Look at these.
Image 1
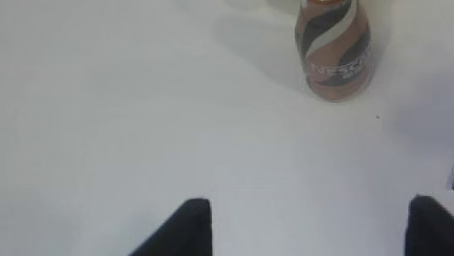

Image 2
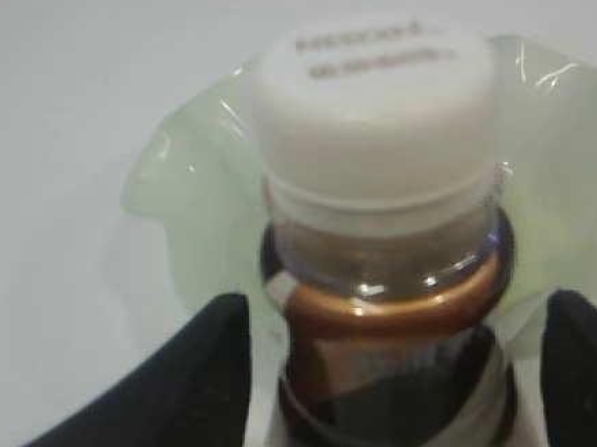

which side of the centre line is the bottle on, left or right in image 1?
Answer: right
